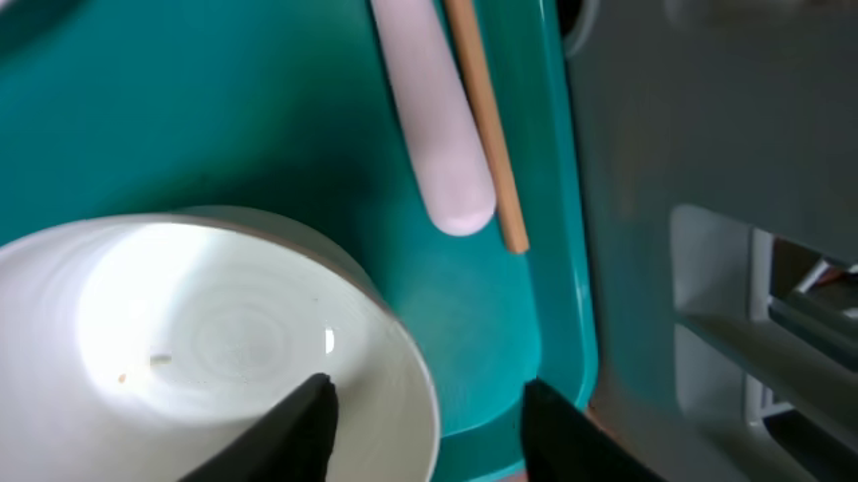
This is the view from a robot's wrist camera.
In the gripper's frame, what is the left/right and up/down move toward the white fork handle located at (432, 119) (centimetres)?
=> right: 0.1 centimetres and up: 4.9 centimetres
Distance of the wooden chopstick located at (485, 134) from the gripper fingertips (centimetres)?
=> roughly 7.5 centimetres
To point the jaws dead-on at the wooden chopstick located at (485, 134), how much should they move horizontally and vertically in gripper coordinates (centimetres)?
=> right: 1.7 centimetres and up: 4.4 centimetres
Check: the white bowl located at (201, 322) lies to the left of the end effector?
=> yes
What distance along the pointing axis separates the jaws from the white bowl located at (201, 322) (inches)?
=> roughly 1.6 inches
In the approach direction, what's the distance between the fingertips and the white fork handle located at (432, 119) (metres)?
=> roughly 0.057 metres
